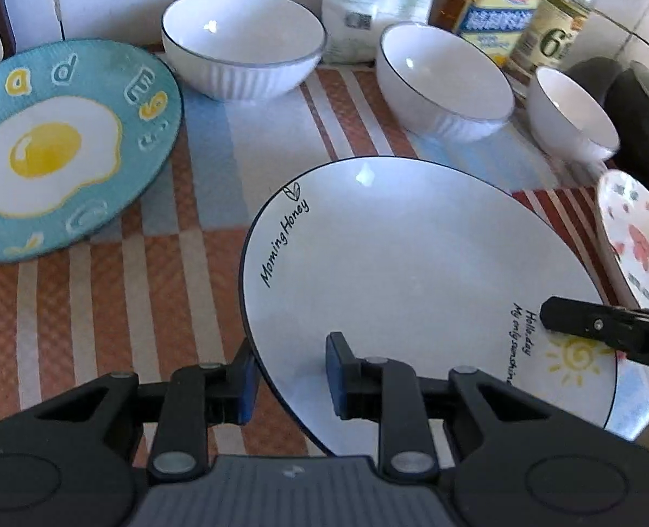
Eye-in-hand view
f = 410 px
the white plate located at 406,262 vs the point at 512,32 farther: the point at 512,32
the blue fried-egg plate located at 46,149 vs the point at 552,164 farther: the point at 552,164
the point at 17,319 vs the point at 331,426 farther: the point at 17,319
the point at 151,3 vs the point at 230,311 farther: the point at 151,3
